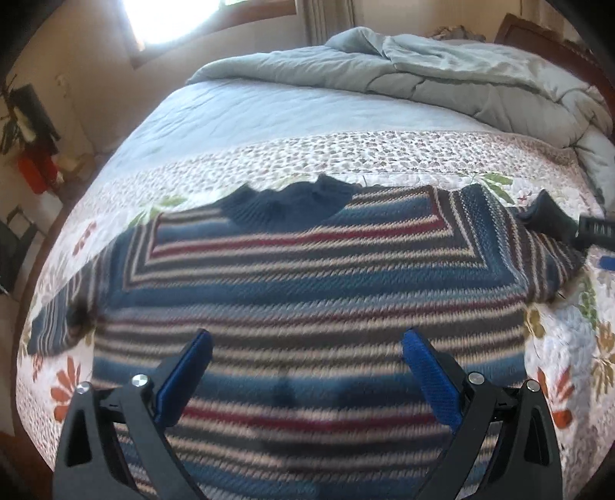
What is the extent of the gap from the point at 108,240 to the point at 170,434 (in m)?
0.37

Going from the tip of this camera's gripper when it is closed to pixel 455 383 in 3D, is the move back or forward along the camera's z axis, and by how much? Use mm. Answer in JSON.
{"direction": "back", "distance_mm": 63}

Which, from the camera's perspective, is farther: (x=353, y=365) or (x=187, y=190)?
(x=187, y=190)

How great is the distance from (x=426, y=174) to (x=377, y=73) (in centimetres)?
43.3

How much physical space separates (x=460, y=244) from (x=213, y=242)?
0.30 metres

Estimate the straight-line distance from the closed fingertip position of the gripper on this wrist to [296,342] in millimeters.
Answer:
83

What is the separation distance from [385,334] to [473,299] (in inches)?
3.98

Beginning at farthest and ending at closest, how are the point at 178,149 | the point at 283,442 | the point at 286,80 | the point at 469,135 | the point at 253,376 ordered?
the point at 286,80, the point at 178,149, the point at 469,135, the point at 253,376, the point at 283,442

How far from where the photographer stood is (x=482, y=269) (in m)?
0.21

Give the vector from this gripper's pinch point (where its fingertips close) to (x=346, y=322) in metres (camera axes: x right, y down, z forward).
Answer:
(0.037, 0.022, 0.077)

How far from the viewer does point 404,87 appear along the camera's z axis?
48.4cm

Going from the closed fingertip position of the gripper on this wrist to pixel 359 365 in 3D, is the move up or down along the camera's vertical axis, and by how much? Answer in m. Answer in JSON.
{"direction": "down", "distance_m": 0.054}

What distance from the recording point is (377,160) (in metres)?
0.36

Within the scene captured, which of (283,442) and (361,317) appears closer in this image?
(283,442)

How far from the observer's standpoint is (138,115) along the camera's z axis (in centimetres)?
122.0

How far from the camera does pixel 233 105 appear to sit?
0.63 metres

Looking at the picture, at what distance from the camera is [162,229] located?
12.10 inches

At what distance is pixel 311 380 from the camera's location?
0.18m

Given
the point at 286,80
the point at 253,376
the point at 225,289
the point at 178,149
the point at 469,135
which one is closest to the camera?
the point at 253,376

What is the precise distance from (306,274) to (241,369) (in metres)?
0.11

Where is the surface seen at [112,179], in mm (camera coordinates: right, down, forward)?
(-578, -241, 499)

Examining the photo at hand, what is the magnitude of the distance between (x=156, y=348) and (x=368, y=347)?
0.730 ft

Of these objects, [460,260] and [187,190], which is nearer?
[460,260]

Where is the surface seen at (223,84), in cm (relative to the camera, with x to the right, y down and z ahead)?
(-36.5, -77.3, 78.1)

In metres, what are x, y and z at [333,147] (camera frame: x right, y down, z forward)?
(0.050, -0.207, 0.397)

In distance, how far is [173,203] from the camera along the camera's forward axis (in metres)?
0.37

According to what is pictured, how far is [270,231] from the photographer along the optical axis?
0.28 m
